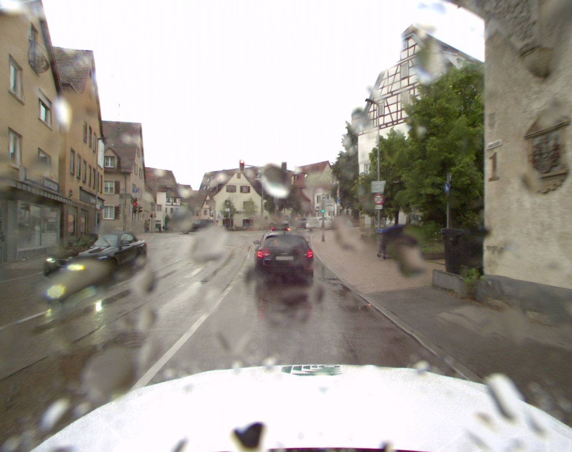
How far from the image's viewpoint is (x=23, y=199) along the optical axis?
1557 cm

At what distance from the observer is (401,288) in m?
8.58

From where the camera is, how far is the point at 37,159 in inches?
710

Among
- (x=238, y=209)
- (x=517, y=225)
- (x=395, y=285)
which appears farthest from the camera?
(x=238, y=209)

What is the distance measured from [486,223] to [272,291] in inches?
197

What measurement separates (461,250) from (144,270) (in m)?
10.4

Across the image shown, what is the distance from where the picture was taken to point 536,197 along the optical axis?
5.36 meters

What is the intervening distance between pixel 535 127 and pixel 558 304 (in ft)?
8.62

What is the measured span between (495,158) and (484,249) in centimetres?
165

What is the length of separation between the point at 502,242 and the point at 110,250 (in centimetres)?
1036

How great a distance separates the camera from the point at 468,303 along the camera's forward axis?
21.9 ft

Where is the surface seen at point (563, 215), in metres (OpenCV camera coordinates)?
(3.90, -0.14, 4.84)

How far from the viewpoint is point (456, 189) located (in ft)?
52.2

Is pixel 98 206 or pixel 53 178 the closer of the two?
pixel 53 178

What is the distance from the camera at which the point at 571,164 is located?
4.72m

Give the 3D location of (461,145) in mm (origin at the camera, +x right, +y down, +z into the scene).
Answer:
(7666, -3421, 15258)

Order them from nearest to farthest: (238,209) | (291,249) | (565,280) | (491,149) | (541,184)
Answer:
1. (565,280)
2. (541,184)
3. (491,149)
4. (291,249)
5. (238,209)

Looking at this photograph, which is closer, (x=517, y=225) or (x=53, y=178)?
(x=517, y=225)

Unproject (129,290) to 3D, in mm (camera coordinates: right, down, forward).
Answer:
(-3959, 1626, 9461)

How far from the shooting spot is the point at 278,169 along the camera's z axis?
2842 cm

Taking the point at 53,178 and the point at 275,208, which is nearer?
the point at 53,178

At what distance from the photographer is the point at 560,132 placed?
492 centimetres

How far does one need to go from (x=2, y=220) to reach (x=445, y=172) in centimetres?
1819
